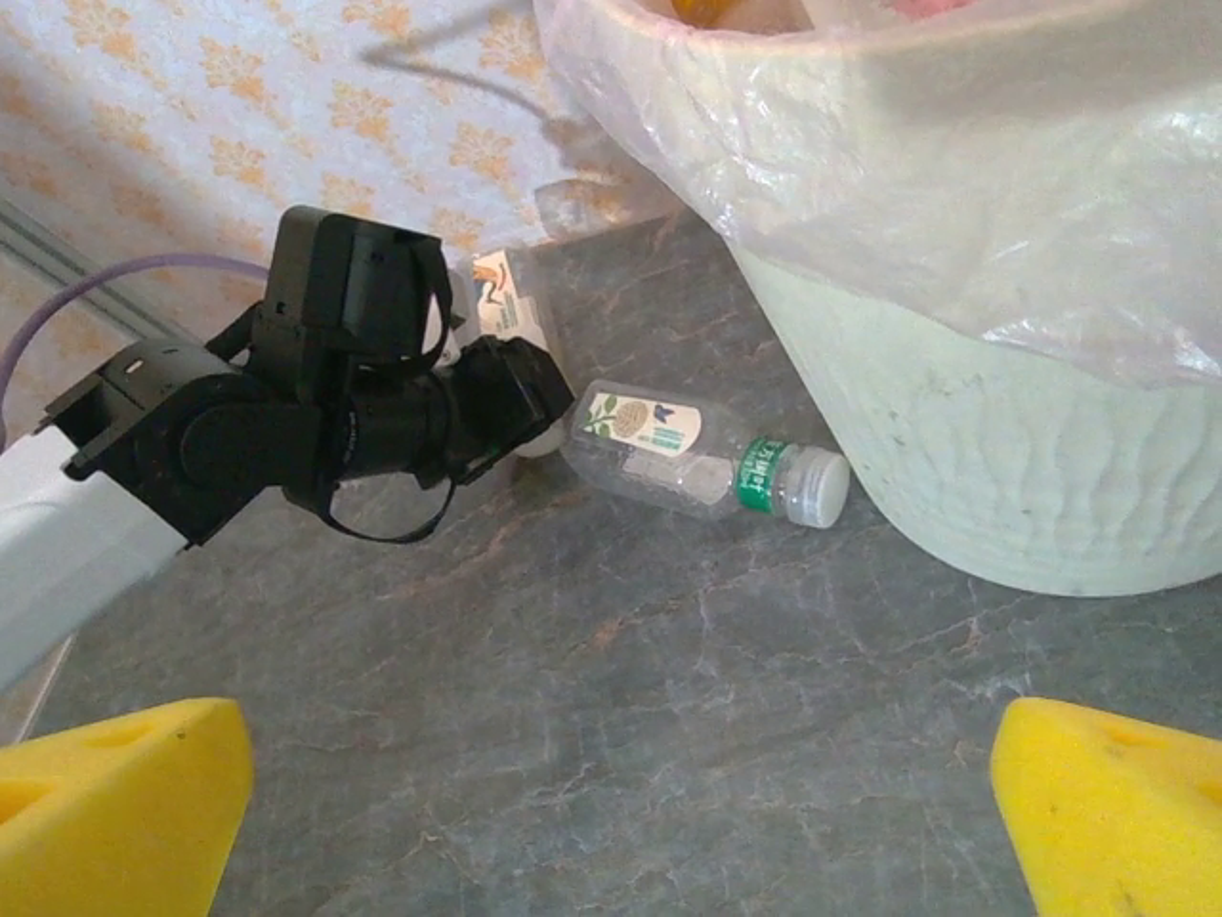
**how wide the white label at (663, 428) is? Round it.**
1 in

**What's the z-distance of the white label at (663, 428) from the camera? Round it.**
16 in

